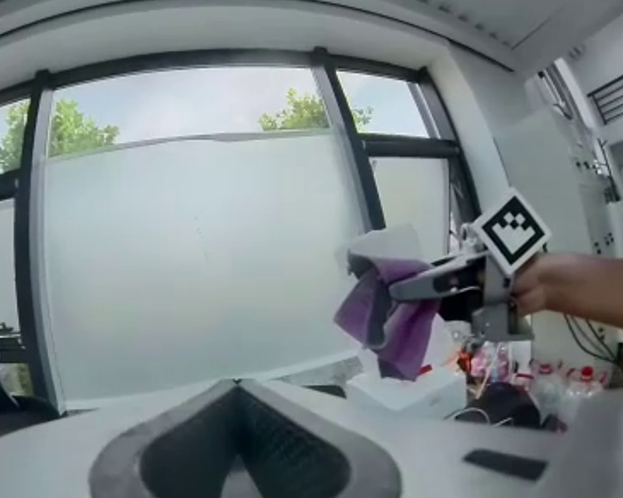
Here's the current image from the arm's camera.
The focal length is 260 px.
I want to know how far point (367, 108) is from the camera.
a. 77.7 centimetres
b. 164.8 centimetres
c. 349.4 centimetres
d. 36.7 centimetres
b
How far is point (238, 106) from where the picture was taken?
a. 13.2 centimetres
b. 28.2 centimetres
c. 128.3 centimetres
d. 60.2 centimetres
c
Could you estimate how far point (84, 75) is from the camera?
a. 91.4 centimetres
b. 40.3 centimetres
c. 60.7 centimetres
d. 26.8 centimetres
a
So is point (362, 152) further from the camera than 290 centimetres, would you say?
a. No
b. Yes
a
